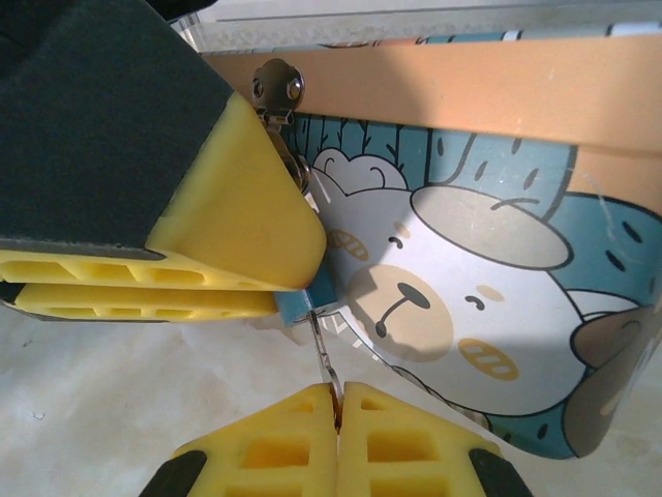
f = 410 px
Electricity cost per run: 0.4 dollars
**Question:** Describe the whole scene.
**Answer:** A box with a cartoon bear on its front and a light orange band along its top edge sits on a pale surface. Yellow gripper fingers at the bottom hold a thin metal piece that reaches a small blue block near the box's metal latch. Another yellow and black gripper comes in from the left.

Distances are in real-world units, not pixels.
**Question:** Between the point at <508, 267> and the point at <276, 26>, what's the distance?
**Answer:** 61 cm

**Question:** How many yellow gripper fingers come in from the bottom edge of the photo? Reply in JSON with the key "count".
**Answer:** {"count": 2}

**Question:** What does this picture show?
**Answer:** It shows yellow grippers working at a small blue block beside the metal latch of a box decorated with a cartoon bear.

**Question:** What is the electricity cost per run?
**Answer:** The electricity cost per run is 0.4 dollars.

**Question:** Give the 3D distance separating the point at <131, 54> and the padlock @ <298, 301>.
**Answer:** 6 cm

